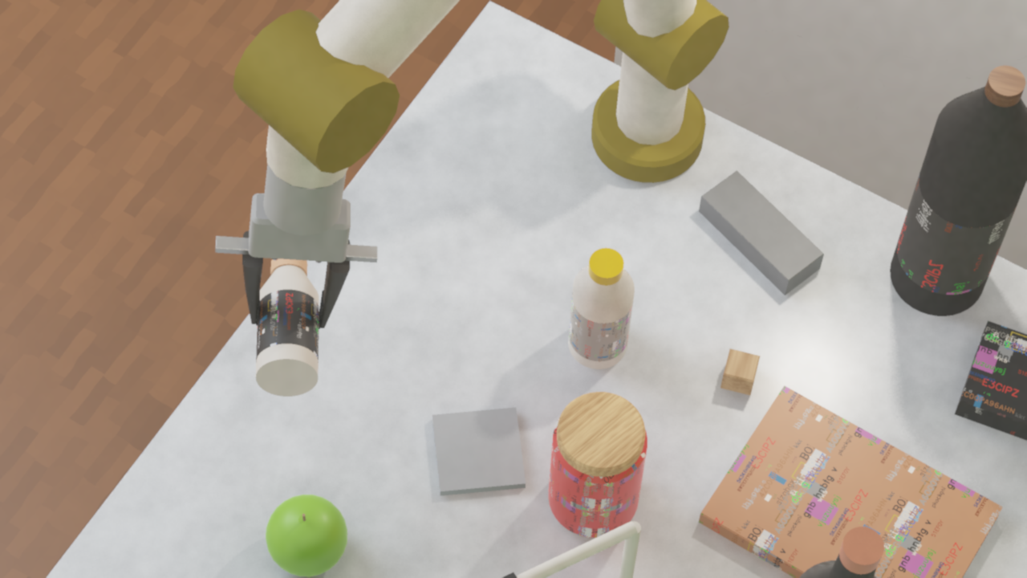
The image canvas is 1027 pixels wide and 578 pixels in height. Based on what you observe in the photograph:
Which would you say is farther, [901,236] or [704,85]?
[704,85]

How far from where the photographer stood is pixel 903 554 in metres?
1.941

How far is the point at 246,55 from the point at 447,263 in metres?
0.519

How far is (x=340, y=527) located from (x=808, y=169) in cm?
58.5

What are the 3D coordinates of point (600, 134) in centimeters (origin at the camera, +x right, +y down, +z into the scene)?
(8.2, -14.5, 213.2)

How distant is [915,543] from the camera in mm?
1947

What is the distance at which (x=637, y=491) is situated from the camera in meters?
1.923

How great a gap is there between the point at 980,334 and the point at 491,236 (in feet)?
1.504

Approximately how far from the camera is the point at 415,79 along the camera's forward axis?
2.968 m

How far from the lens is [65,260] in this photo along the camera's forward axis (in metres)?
2.822

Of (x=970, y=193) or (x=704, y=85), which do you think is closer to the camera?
(x=970, y=193)

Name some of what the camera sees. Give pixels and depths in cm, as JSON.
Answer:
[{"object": "tile", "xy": [478, 451], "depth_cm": 199.3}, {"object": "book", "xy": [840, 490], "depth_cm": 197.0}]

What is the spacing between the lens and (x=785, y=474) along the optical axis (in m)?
1.977

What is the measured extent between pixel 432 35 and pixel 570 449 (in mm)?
1249

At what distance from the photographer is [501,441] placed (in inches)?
78.67

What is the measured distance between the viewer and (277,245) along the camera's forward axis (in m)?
1.743

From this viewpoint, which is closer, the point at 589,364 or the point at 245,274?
the point at 245,274

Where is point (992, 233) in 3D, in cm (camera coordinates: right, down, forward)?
(41.4, -4.8, 196.1)
